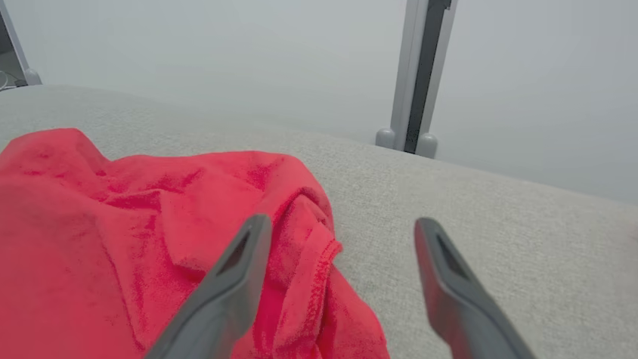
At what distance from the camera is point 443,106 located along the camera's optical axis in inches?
28.43

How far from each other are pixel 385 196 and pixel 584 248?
171 millimetres

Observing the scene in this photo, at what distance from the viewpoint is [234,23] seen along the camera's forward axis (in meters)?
0.803

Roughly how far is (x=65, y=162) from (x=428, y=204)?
28.0 centimetres

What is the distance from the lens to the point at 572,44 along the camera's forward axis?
0.588 metres

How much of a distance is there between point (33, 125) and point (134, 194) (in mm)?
229

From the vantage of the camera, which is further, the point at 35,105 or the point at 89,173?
the point at 35,105

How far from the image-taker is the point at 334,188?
1.092ft

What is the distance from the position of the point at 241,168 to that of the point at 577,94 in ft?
2.007

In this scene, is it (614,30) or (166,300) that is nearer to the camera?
(166,300)

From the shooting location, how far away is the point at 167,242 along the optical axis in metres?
0.234

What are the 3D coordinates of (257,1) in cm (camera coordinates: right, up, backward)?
(-11.4, 33.5, -76.3)

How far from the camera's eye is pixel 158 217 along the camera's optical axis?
268mm

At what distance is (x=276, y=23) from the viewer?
0.767 meters

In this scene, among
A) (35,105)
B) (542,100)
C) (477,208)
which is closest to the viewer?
(477,208)

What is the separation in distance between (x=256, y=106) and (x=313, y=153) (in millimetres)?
511

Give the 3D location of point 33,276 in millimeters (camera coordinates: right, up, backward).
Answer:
(-183, -63, -239)

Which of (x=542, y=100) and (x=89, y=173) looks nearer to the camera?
(x=89, y=173)

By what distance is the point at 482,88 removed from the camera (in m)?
0.677

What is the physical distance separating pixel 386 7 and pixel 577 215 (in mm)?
493

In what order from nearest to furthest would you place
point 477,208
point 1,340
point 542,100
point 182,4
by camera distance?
1. point 1,340
2. point 477,208
3. point 542,100
4. point 182,4

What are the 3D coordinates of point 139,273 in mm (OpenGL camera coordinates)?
(-113, -59, -233)

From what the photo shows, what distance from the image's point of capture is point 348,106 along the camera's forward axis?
30.97 inches
